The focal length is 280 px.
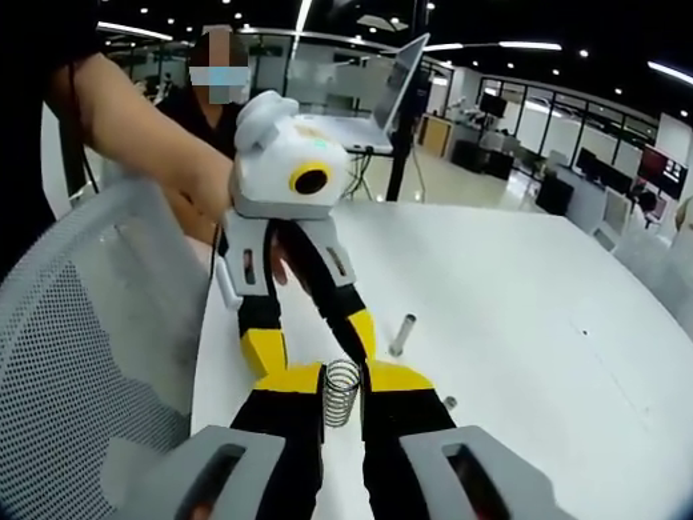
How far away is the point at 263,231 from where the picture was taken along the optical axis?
18.9 cm

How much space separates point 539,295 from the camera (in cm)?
44.8

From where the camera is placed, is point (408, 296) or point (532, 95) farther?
point (532, 95)

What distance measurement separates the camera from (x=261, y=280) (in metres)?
0.173

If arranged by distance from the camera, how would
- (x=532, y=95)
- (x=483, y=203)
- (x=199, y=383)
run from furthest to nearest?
(x=532, y=95) > (x=483, y=203) > (x=199, y=383)

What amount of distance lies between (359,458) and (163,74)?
5.928m

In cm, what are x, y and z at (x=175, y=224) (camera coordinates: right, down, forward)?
(-21.6, -4.2, 30.9)

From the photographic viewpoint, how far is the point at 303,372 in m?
0.102

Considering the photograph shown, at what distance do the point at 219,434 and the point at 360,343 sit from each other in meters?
0.137

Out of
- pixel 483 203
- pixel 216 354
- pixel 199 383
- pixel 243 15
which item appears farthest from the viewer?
pixel 243 15

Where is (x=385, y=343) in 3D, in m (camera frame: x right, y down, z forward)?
(0.047, 0.099, 0.323)

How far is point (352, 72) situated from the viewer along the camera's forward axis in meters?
4.530

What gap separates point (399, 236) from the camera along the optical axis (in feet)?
1.803

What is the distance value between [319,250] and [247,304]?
0.070m

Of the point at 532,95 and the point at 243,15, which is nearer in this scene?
the point at 243,15

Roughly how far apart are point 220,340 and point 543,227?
94.7cm

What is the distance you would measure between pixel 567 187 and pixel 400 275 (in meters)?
4.462

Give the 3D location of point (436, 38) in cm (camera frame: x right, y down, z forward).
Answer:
(189.3, -440.7, 418.7)

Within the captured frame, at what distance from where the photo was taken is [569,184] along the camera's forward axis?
10.555 feet

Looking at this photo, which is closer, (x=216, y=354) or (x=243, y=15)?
(x=216, y=354)

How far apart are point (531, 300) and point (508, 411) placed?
0.253m

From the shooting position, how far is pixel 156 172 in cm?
20.7

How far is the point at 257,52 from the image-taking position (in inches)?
163.57
